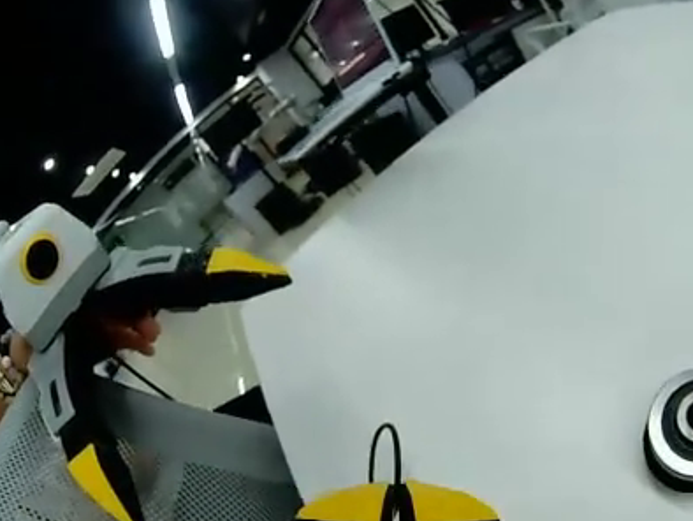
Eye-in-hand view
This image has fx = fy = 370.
From where the picture was taken, the point at 131,55 is about 2.80 metres away.
From where the picture was taken, the point at 139,208 is about 4.87 metres away.
From where the picture was taken, the point at 285,242 is about 3.58 metres away.
From where the picture was taken, the point at 289,220 is about 3.75 metres away.
From where the picture was taken, the point at 359,143 is about 2.69 metres away.
From where the picture was taken, the point at 602,419 is about 0.11 metres away.
